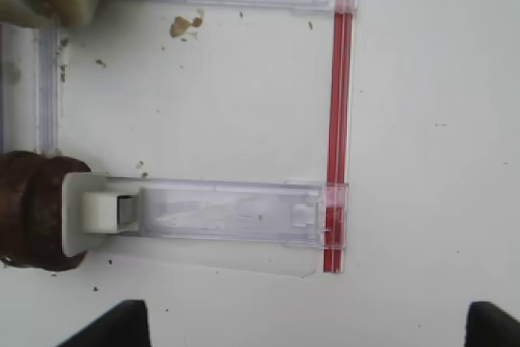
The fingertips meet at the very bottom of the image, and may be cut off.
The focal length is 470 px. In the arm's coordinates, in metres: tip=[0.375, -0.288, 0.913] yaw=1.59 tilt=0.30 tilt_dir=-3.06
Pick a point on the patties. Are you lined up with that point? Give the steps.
Patties: at (33, 224)
Where the gripper would land: (311, 244)
Error right in the picture ~ -0.123 m
Error up in the picture ~ 0.018 m
Picture right, in the arm's axes = (cos(yaw), sin(yaw)) = (cos(1.59), sin(1.59)) = (-0.019, 1.000)
Picture up, in the arm's axes = (-sin(yaw), cos(yaw)) = (-1.000, -0.019)
Move = error right * picture right + error up * picture up = -0.123 * (-0.019, 1.000) + 0.018 * (-1.000, -0.019) = (-0.016, -0.123) m
Target = tip + move = (0.375, -0.288) + (-0.016, -0.123) = (0.359, -0.411) m
Distance to move = sqrt((-0.016)**2 + (-0.123)**2) = 0.124 m
Lined up (within 0.02 m)? 0.124 >= 0.02, so no
